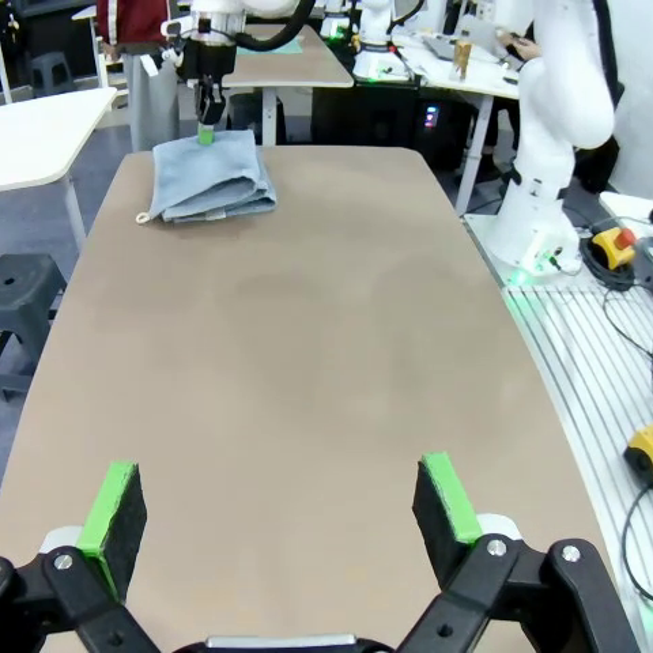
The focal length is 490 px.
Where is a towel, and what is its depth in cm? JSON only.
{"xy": [218, 180], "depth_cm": 74.0}
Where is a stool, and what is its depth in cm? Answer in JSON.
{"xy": [49, 68], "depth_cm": 345.9}
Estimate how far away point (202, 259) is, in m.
0.682
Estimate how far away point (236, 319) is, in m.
0.599
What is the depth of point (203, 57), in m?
0.674
